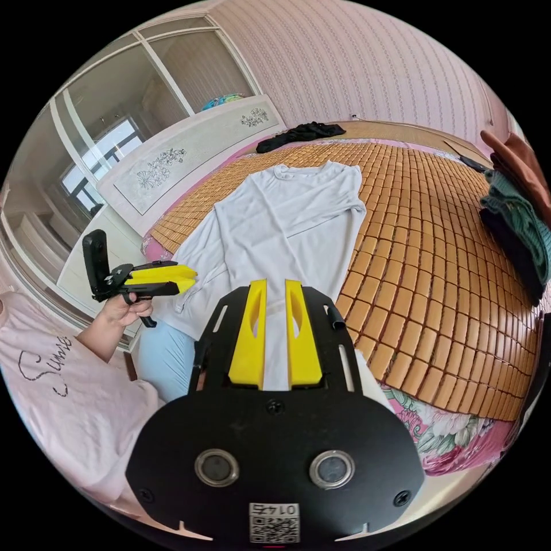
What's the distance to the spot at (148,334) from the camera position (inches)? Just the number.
13.5
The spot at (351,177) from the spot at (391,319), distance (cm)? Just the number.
37.3
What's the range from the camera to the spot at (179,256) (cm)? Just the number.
41.8
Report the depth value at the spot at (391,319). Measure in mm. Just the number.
164
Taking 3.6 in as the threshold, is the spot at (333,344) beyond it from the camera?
No.
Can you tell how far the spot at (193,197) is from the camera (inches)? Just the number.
31.9
